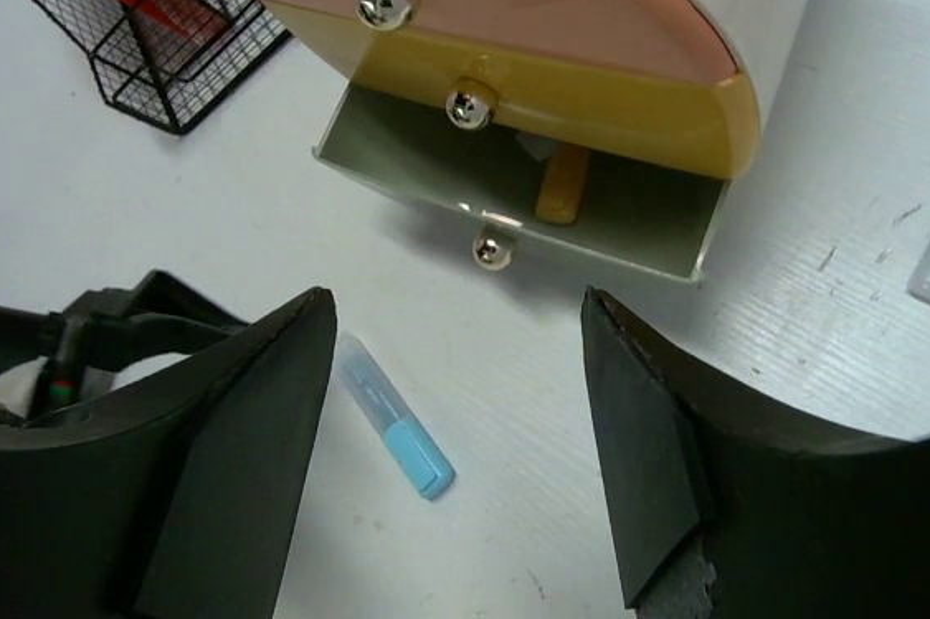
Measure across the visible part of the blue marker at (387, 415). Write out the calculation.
True span ~ 2.5 cm
Edges: (372, 426), (406, 402)
Apparent span = sqrt((406 - 372)**2 + (426 - 402)**2) = 42 px
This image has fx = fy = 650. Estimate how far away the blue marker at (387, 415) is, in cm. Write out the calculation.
Distance = focal length * true span / apparent span = 650 * 2.5 / 42 = 38.7 cm
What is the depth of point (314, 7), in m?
0.267
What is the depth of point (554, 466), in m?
0.357
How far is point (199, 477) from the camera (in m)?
0.080
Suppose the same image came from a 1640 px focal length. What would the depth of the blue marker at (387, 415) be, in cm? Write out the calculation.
Distance = focal length * true span / apparent span = 1640 * 2.5 / 42 = 97.6 cm
